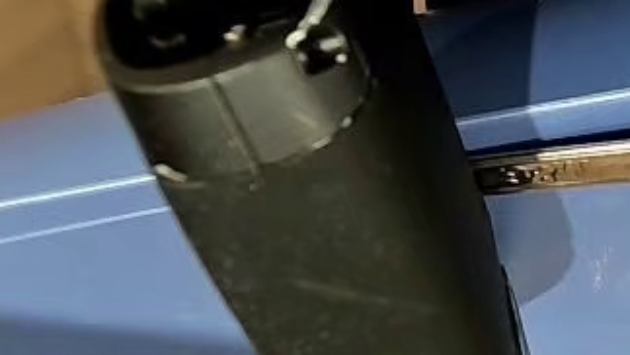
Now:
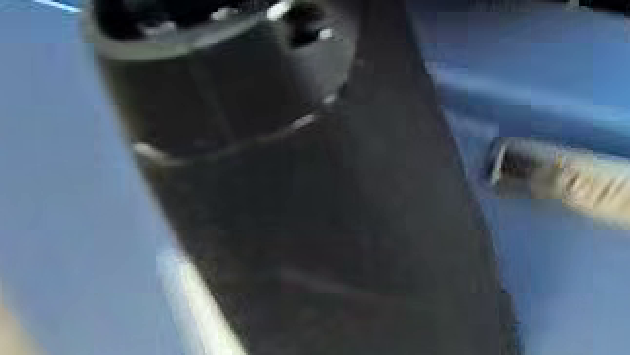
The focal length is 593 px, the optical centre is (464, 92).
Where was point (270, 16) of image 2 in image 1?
moved
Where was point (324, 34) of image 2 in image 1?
moved
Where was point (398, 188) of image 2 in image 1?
moved
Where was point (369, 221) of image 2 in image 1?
moved
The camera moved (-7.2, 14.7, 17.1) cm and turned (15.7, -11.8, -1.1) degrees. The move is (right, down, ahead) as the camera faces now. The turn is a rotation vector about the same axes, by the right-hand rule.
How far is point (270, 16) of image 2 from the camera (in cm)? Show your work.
Same point in image 1: it moved, so can't triangulate
Depth ≈ 5.3 cm
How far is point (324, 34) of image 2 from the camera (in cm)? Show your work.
Same point in image 1: it moved, so can't triangulate
Depth ≈ 5.6 cm
